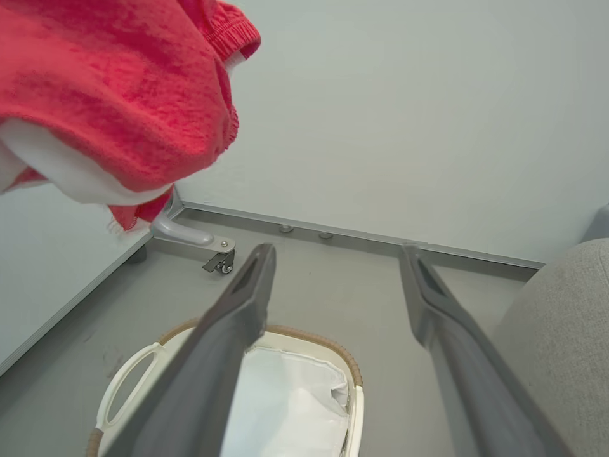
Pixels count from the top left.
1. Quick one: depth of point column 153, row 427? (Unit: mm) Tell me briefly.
56 millimetres or so.
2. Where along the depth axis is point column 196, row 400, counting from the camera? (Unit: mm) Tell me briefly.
The camera is 62 millimetres from point column 196, row 400.
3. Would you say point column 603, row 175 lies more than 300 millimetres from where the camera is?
yes
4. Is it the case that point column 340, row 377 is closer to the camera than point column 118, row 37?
no
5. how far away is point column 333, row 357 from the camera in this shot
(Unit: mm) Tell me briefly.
That's 424 millimetres.
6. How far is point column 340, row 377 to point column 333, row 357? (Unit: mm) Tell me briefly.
About 27 millimetres.
